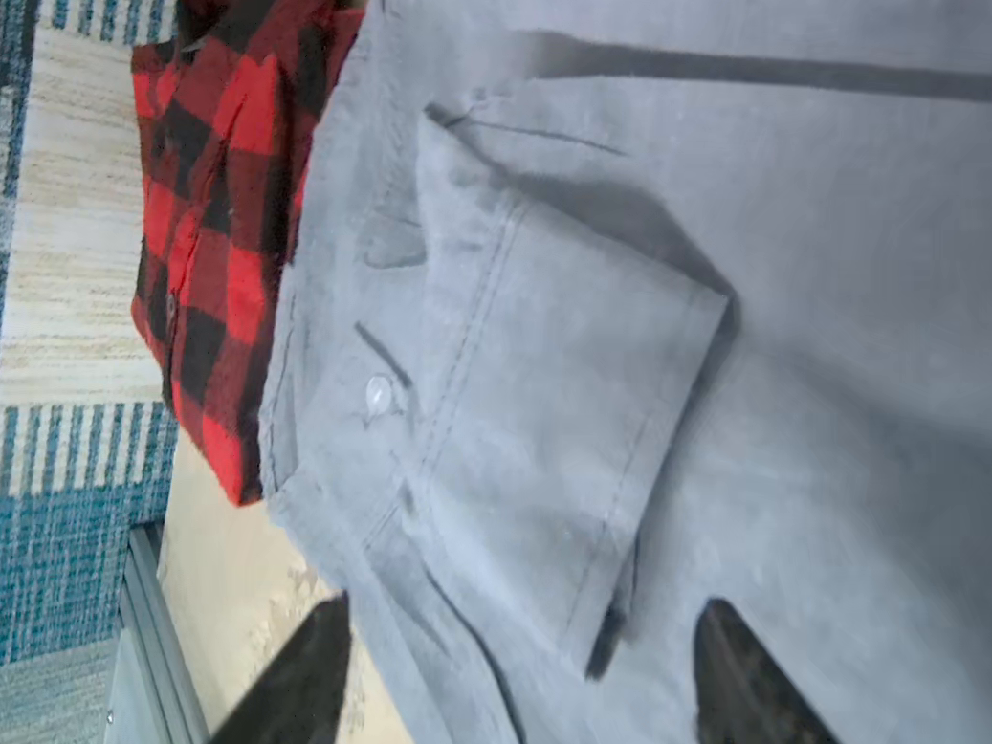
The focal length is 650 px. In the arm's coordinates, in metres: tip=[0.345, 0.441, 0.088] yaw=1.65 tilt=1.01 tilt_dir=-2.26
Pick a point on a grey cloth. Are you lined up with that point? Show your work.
Grey cloth: at (917, 280)
Going straight down, the gripper lands at: (737, 565)
Offset right in the image ≈ 0.037 m
Offset up in the image ≈ 0.052 m
Image right, in the arm's axes = (cos(yaw), sin(yaw)) = (cos(1.65), sin(1.65)) = (-0.079, 0.997)
Image up, in the arm's axes = (-sin(yaw), cos(yaw)) = (-0.997, -0.079)
Move = offset right × image right + offset up × image up = 0.037 × (-0.079, 0.997) + 0.052 × (-0.997, -0.079) = (-0.055, 0.033) m
Target = tip + move = (0.345, 0.441) + (-0.055, 0.033) = (0.290, 0.474) m
Length of the move = √((-0.055)² + 0.033²) = 0.064 m
Lined up (within 0.02 m)? 0.064 ≥ 0.02, so no
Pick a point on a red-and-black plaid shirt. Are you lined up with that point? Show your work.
Red-and-black plaid shirt: at (235, 85)
Going straight down, the gripper lands at: (737, 565)
Offset right in the image ≈ -0.205 m
Offset up in the image ≈ 0.158 m
Image right, in the arm's axes = (cos(yaw), sin(yaw)) = (cos(1.65), sin(1.65)) = (-0.079, 0.997)
Image up, in the arm's axes = (-sin(yaw), cos(yaw)) = (-0.997, -0.079)
Move = offset right × image right + offset up × image up = -0.205 × (-0.079, 0.997) + 0.158 × (-0.997, -0.079) = (-0.141, -0.217) m
Target = tip + move = (0.345, 0.441) + (-0.141, -0.217) = (0.204, 0.224) m
Length of the move = √((-0.141)² + (-0.217)²) = 0.259 m
Lined up (within 0.02 m)? 0.259 ≥ 0.02, so no
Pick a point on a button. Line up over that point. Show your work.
Button: at (375, 384)
Going straight down, the gripper lands at: (737, 565)
Offset right in the image ≈ -0.115 m
Offset up in the image ≈ 0.036 m
Image right, in the arm's axes = (cos(yaw), sin(yaw)) = (cos(1.65), sin(1.65)) = (-0.079, 0.997)
Image up, in the arm's axes = (-sin(yaw), cos(yaw)) = (-0.997, -0.079)
Move = offset right × image right + offset up × image up = -0.115 × (-0.079, 0.997) + 0.036 × (-0.997, -0.079) = (-0.027, -0.117) m
Target = tip + move = (0.345, 0.441) + (-0.027, -0.117) = (0.318, 0.324) m
Length of the move = √((-0.027)² + (-0.117)²) = 0.120 m
Already lined up (within 0.02 m)? 0.120 ≥ 0.02, so no
